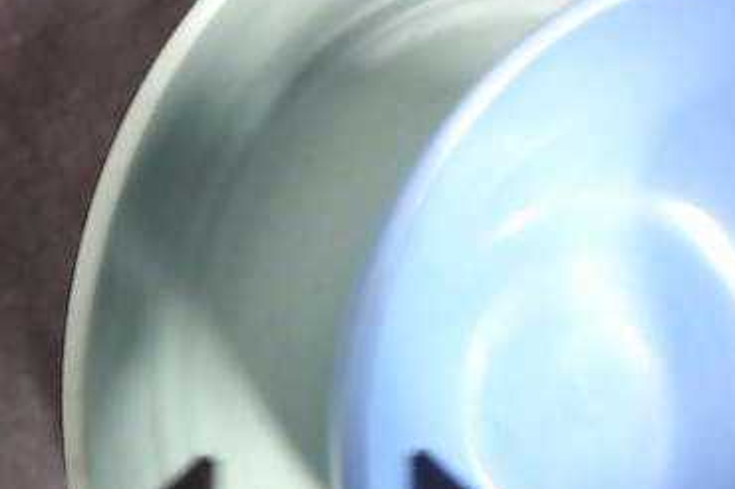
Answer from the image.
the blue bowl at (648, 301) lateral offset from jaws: right: 6.4 centimeters
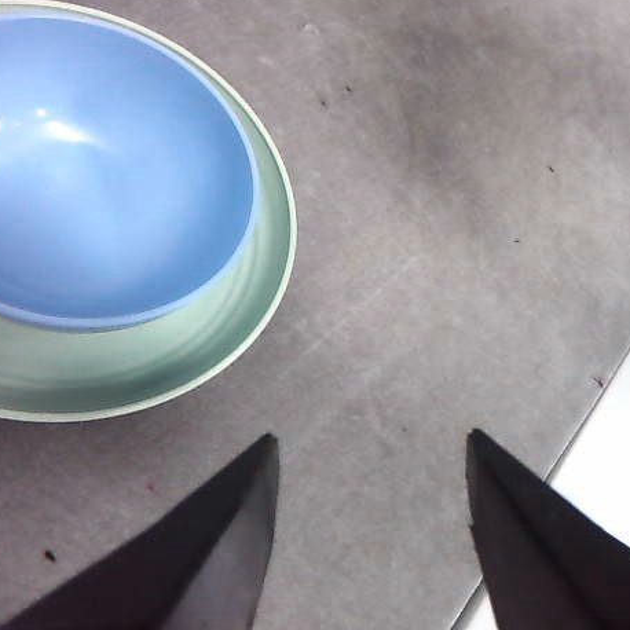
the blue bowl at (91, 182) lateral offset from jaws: left: 13.2 centimeters
